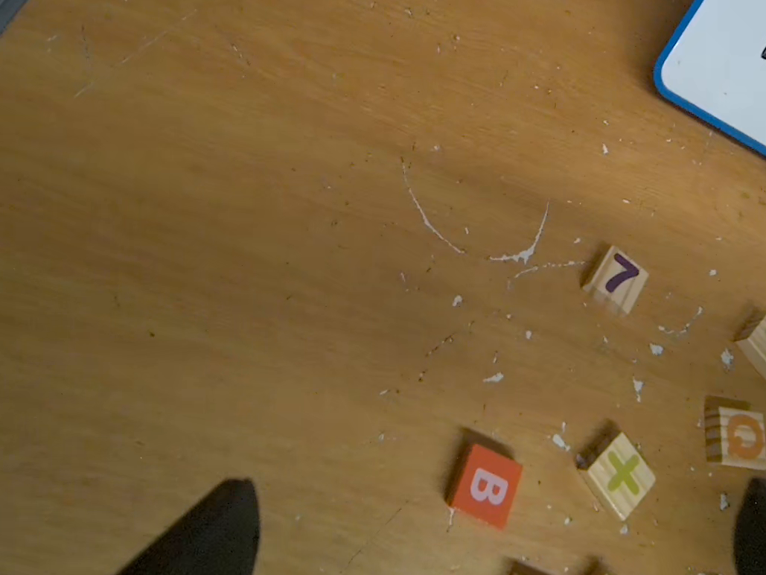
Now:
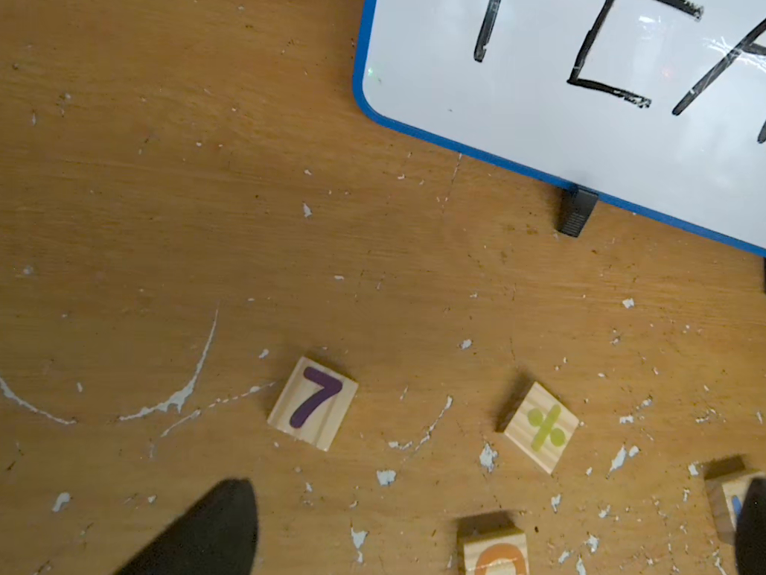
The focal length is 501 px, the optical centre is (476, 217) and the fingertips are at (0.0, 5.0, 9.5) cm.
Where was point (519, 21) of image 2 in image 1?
out of view
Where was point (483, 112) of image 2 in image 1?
[754, 98]
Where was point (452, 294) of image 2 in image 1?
[703, 234]
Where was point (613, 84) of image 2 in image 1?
out of view
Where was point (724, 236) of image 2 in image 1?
out of view
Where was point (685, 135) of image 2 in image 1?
out of view
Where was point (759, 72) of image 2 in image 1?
out of view
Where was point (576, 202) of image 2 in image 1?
out of view
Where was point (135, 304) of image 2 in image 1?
[498, 185]
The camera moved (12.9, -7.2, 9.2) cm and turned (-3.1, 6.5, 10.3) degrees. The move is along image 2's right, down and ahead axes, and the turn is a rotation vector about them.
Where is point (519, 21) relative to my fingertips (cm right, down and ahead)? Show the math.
Same point in image 1: out of view, so can't triangulate
Depth by eye ≈ 24.1 cm
Right of the camera ≈ 2.0 cm
Down from the camera ≈ -8.8 cm
From the fingertips = (right, down, depth) - fingertips = (2.0, -8.8, 24.1) - (0.0, 5.0, 9.5) = (2.0, -13.8, 14.6) cm
Between the fingers? no
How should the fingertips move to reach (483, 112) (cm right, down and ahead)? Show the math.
Same point in image 1: (754, 98)
Lens distortion: small
Corrected for the turn = (754, 98) rotated by (3.1, -6.5, -10.3) degrees = (661, 35)
Disparity in x = 661 - 483 = 178 px
Pixels from centre = 661 - 476 = 185 px
Depth = (focal length * move right - pixels from centre * move ahead) / disparity = (501 * 12.9 - 185 * 9.2) / 178 = (6462.9 - 1702) / 178 = 4760.9 / 178 = 26.7 cm
Right of the camera ≈ 0.4 cm
Down from the camera ≈ -5.2 cm
From the fingertips = (right, down, depth) - fingertips = (0.4, -5.2, 26.7) - (0.0, 5.0, 9.5) = (0.4, -10.2, 17.2) cm
Between the fingers? no
